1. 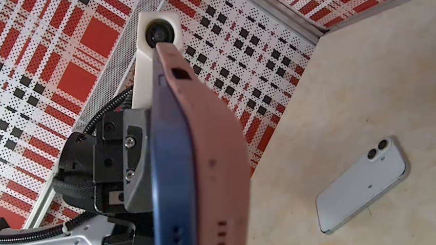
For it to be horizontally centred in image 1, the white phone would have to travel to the left.
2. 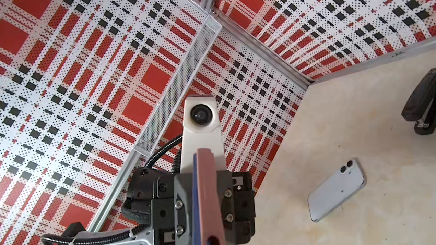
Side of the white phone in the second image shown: right.
